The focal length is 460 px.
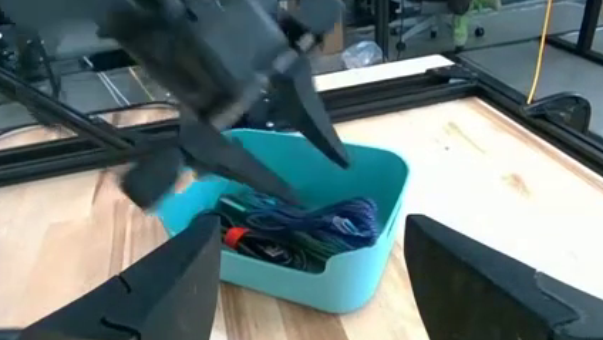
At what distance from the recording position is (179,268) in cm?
7.6

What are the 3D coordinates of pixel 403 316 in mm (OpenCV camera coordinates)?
(77, 111, 361)

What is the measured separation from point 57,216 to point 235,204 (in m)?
0.212

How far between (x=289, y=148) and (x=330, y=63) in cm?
269.0

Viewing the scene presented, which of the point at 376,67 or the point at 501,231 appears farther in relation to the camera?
the point at 376,67

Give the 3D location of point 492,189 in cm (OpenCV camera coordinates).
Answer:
(19.7, 2.0, 49.0)

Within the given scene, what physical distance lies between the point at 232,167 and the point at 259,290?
0.161 metres

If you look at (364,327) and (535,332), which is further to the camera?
(364,327)

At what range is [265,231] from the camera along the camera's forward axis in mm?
414

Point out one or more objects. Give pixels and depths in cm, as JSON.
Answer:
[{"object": "teal tray", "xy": [359, 261], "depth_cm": 32.4}]

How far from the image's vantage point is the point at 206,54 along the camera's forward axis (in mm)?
237

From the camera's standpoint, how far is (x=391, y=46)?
10.544 feet

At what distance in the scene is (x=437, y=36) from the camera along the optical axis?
10.911 ft

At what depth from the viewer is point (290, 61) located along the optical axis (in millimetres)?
277

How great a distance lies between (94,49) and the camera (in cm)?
84.3

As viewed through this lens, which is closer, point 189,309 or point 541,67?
point 189,309

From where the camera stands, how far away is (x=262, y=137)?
0.452m

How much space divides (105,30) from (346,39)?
3281 millimetres
